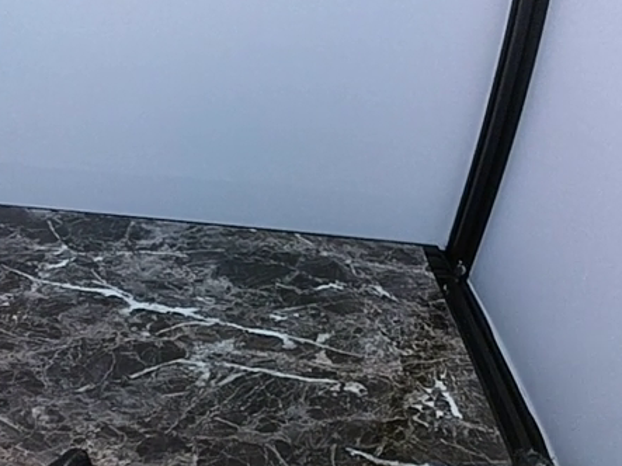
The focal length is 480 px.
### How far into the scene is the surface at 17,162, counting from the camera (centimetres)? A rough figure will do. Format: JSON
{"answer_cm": 49}

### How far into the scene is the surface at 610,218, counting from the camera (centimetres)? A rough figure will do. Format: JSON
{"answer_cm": 33}

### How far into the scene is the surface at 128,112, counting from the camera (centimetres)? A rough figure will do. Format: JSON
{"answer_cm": 47}

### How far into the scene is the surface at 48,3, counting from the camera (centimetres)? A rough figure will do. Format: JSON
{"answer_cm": 41}

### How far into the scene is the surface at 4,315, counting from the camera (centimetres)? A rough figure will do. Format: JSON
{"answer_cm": 33}

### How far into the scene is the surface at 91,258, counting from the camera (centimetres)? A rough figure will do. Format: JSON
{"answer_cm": 42}

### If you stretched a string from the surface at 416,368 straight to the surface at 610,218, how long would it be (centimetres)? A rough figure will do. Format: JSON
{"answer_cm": 19}

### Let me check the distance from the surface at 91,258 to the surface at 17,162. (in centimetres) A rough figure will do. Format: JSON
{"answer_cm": 19}

